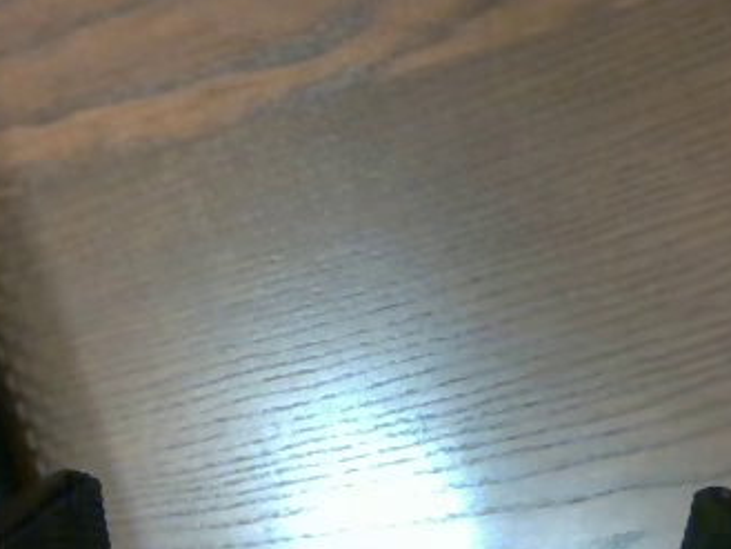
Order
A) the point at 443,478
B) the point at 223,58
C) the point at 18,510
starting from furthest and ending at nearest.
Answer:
the point at 443,478 → the point at 223,58 → the point at 18,510

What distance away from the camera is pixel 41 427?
290 mm

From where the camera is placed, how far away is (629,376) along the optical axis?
0.25 metres

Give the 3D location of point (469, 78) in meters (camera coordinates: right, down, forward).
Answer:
(0.034, -0.064, 0.235)

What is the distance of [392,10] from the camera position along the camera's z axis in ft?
0.77

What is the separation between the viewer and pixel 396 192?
0.25 meters

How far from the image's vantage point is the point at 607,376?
249 millimetres

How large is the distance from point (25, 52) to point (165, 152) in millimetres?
61

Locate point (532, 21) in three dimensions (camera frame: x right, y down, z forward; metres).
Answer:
(0.053, -0.081, 0.228)

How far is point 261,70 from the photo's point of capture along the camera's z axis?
24.5 cm

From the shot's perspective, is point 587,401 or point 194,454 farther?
point 194,454

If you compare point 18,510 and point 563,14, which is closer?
point 18,510

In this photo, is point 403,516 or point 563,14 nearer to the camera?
point 563,14

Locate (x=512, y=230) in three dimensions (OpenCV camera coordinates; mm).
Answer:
(50, -15, 243)

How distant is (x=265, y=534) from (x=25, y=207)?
154mm

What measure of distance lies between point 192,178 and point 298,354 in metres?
0.07

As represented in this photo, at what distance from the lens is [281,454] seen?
275mm

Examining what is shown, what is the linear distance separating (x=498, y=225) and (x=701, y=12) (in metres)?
0.09

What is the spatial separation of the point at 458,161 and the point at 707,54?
0.08 metres

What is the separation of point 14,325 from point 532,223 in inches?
7.83

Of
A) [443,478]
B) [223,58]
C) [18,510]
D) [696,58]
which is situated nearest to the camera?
[18,510]

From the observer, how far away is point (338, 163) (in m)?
0.25

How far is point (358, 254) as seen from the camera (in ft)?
0.83
